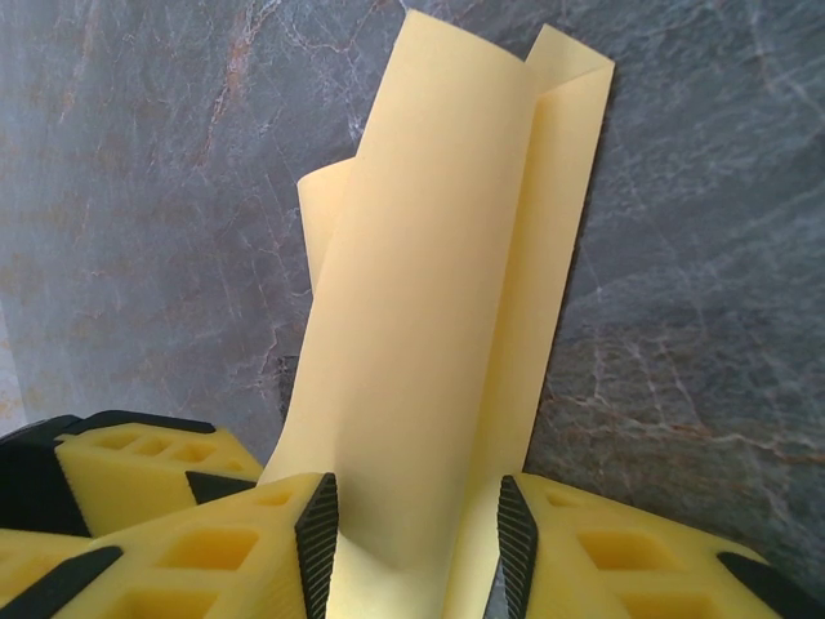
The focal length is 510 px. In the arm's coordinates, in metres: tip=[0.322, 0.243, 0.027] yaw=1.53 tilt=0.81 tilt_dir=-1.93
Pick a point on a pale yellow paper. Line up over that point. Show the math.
Pale yellow paper: pixel (571, 74)
Going straight down, the gripper lands at: (419, 494)
Error right in the image ≈ 0.019 m
Error up in the image ≈ 0.072 m
Image right, in the arm's axes = (cos(yaw), sin(yaw)) = (cos(1.53), sin(1.53)) = (0.041, 0.999)
Image up, in the arm's axes = (-sin(yaw), cos(yaw)) = (-0.999, 0.041)
Move = error right * image right + error up * image up = 0.019 * (0.041, 0.999) + 0.072 * (-0.999, 0.041) = (-0.071, 0.022) m
Target = tip + move = (0.322, 0.243) + (-0.071, 0.022) = (0.251, 0.265) m
Length of the move = sqrt((-0.071)^2 + 0.022^2) = 0.074 m
Already lined up (within 0.02 m)? 0.074 >= 0.02, so no
